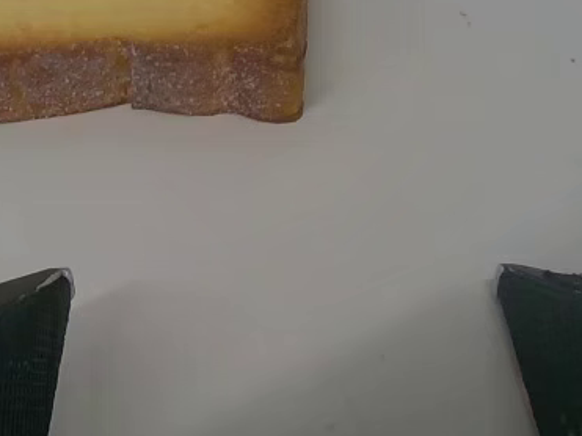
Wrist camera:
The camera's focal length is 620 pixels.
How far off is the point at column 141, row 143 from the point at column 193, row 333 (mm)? 50
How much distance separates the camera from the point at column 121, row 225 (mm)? 120
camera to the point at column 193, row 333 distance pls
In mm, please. 104
